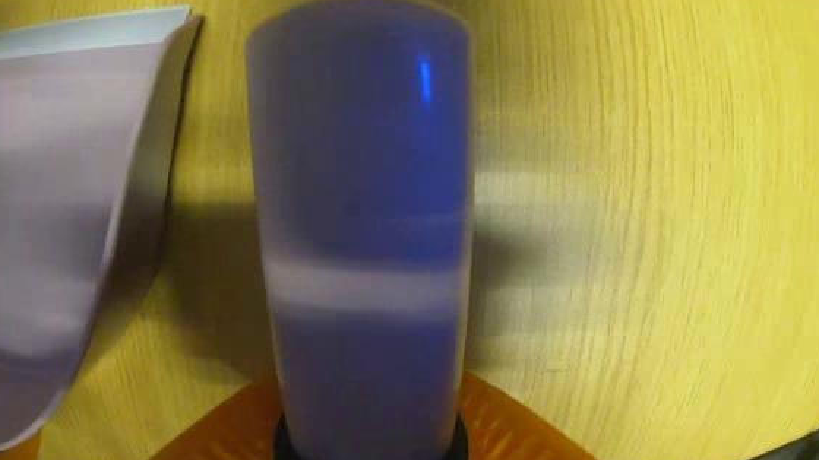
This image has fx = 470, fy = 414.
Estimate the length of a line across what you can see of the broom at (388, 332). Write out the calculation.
Real span ≈ 3.5 cm
Edges: (274, 334), (464, 332)
Apparent span = √((464 - 274)² + (334 - 332)²) = 190 px
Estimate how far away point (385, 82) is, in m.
0.07
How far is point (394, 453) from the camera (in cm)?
8.4
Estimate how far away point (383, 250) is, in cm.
7.3
